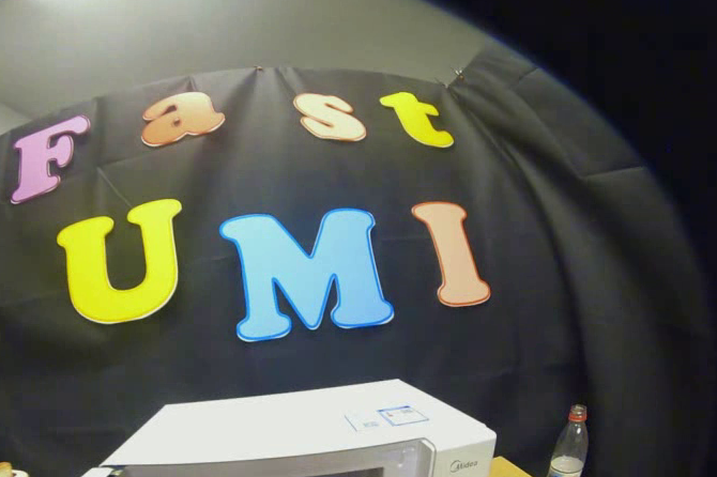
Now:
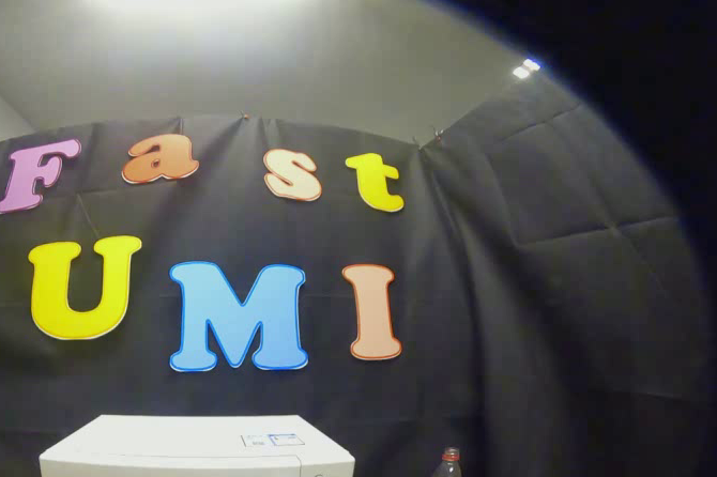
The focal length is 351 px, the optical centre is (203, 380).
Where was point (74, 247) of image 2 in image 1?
[105, 221]
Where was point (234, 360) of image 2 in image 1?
[311, 321]
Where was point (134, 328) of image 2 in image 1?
[190, 299]
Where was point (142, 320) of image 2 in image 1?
[198, 289]
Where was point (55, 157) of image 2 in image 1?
[64, 136]
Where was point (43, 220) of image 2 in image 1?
[65, 201]
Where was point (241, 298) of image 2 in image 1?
[307, 250]
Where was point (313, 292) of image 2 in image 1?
[385, 236]
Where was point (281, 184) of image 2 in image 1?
[321, 126]
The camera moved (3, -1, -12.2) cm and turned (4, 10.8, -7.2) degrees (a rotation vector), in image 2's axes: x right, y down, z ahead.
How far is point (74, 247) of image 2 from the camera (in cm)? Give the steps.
Same point in image 1: (105, 221)
Lens distortion: too large to triangulate
Depth ≈ 83.1 cm
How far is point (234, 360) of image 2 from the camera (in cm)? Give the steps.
Same point in image 1: (311, 321)
Lens distortion: too large to triangulate
Depth ≈ 85.0 cm
